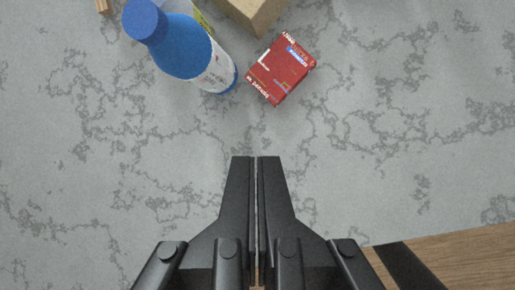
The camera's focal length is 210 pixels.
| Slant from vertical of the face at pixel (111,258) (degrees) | 90 |
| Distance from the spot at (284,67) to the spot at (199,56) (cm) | 11.8 |
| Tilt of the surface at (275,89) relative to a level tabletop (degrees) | 0 |
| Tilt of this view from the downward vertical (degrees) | 11 |
